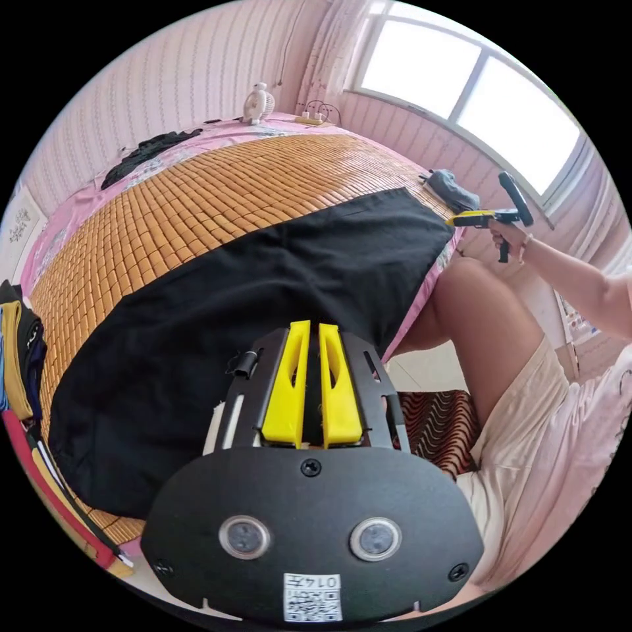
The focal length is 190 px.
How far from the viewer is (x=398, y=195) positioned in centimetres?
51.2

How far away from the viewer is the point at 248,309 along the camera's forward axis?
253 millimetres

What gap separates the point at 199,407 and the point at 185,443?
0.055 meters

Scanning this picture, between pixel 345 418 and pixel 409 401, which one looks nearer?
pixel 345 418

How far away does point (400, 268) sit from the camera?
0.339m

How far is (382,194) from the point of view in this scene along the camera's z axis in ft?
1.605

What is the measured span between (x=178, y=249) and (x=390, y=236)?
0.457 metres

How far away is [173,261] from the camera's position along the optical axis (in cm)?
27.7

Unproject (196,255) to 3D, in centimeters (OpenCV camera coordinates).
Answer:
(-22.6, -12.5, 29.0)

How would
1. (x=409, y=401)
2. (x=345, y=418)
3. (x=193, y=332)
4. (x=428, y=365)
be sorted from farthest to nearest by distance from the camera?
1. (x=428, y=365)
2. (x=409, y=401)
3. (x=193, y=332)
4. (x=345, y=418)

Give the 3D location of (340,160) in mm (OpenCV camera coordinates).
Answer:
(96, -687, 608)

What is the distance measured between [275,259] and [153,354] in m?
0.245

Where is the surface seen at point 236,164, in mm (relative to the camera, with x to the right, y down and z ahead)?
(-280, -542, 465)

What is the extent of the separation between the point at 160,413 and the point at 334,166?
861mm

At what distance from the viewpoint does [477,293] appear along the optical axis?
12.11 inches

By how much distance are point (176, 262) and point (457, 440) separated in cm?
61.8

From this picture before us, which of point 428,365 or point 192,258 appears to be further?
point 428,365

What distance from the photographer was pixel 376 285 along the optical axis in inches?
12.11

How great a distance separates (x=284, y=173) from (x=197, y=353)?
0.582 metres

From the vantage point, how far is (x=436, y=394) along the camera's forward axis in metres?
0.361

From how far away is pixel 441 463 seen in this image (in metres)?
0.236

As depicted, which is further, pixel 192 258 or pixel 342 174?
pixel 342 174

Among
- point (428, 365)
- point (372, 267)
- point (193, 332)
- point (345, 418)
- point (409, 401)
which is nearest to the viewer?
point (345, 418)
